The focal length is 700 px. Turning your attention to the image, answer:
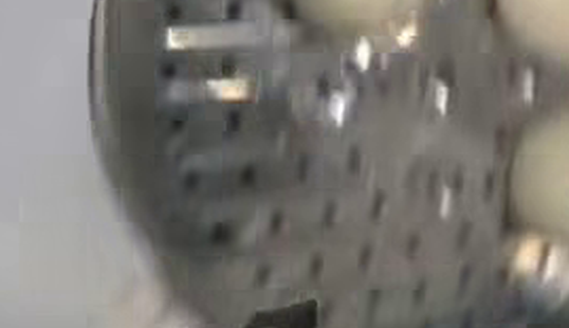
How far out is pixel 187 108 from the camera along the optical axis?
0.309 metres

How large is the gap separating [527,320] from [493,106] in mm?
112

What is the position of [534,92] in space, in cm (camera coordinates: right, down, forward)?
(13.1, -3.8, 35.1)

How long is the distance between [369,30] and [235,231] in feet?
0.348

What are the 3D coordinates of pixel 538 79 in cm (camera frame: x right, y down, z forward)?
(13.3, -4.5, 35.1)

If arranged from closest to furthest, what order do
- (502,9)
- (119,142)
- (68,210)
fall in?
(119,142) → (502,9) → (68,210)

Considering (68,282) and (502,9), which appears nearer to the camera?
(502,9)

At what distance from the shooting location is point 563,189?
0.333m

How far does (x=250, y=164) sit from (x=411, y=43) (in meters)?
0.095

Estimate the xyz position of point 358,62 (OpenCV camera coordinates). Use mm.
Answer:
(35, -47, 327)

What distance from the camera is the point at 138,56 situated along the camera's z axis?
0.300 m

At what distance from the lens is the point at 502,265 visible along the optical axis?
358mm

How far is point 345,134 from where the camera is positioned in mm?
329

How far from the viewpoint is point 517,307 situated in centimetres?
35.4

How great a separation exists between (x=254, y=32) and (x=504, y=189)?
150mm

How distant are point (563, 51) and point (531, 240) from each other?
100 millimetres

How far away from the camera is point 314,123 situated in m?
0.325

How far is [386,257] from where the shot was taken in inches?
13.41

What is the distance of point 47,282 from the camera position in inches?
17.71

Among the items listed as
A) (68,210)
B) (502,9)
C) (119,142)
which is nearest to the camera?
(119,142)

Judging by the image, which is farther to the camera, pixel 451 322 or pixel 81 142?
pixel 81 142

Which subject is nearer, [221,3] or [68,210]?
[221,3]
